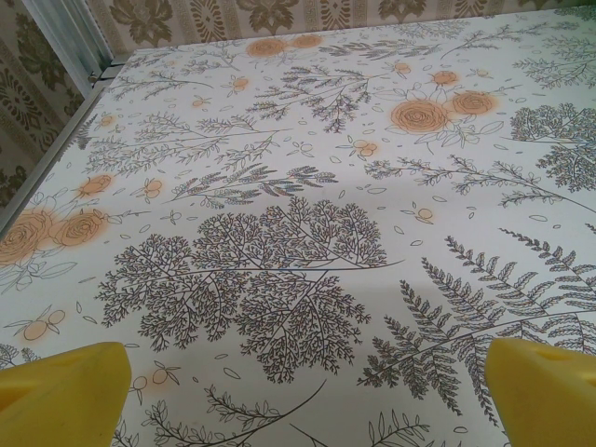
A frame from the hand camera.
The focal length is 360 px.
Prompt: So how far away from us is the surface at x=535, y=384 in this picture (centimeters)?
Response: approximately 7.5cm

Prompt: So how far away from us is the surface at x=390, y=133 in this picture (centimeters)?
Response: approximately 25.2cm

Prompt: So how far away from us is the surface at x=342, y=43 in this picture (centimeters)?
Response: approximately 34.5cm

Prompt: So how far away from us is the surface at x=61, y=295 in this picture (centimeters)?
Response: approximately 19.7cm

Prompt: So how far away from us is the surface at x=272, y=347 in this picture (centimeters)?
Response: approximately 16.6cm

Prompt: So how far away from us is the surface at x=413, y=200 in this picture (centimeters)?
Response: approximately 21.1cm

